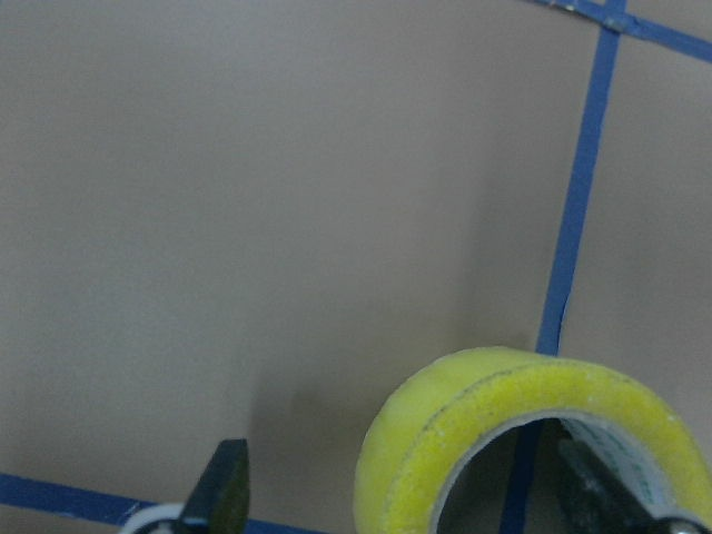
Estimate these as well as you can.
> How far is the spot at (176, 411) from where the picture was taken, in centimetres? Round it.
18 centimetres.
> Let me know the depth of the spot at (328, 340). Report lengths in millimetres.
191 millimetres.
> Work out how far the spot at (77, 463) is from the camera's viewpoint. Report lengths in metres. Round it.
0.18 metres.
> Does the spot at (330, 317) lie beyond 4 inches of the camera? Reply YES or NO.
YES.
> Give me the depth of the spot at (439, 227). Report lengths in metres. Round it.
0.20 metres.
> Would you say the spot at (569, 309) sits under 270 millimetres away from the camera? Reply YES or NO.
YES.
